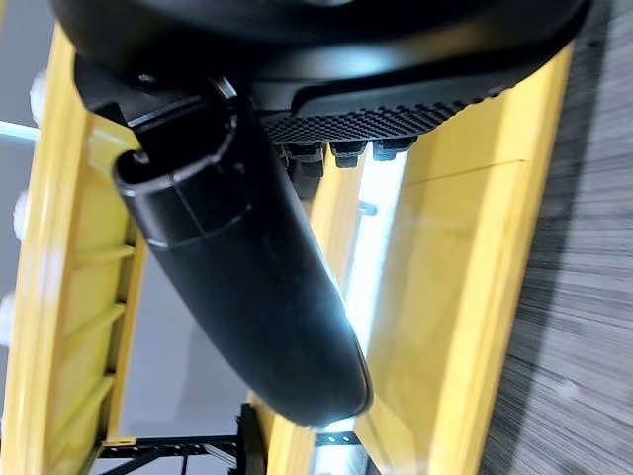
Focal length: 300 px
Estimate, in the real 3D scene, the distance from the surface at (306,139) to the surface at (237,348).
That's roughly 6.1 cm.

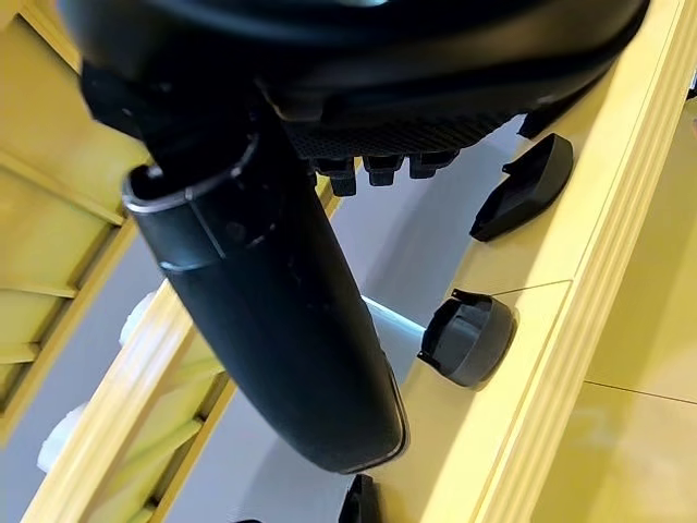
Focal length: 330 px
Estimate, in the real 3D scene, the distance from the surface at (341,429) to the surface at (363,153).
That's roughly 6.8 cm.

